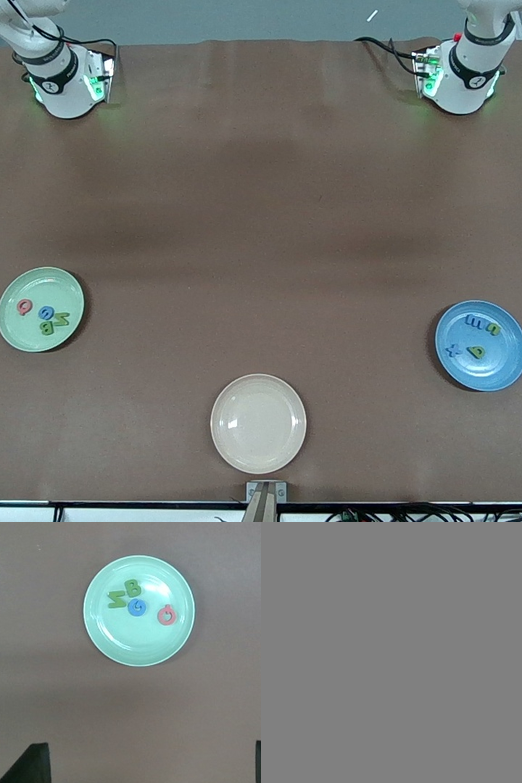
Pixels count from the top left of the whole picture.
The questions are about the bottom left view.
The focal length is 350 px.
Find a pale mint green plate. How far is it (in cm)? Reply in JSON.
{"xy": [111, 639], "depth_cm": 63.7}
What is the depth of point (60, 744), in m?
0.655
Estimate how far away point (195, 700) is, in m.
0.657
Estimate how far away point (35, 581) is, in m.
0.636
